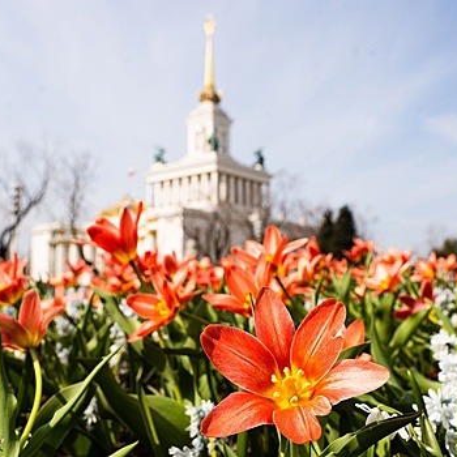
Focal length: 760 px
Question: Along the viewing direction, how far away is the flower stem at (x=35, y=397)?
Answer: 49.0 centimetres

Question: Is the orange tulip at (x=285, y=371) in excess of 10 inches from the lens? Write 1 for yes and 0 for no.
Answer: 1

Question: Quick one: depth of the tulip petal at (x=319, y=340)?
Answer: 39.8 centimetres

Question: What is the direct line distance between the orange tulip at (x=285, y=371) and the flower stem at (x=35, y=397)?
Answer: 18.1 centimetres

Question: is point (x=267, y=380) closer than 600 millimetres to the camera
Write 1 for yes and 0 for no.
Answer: 1

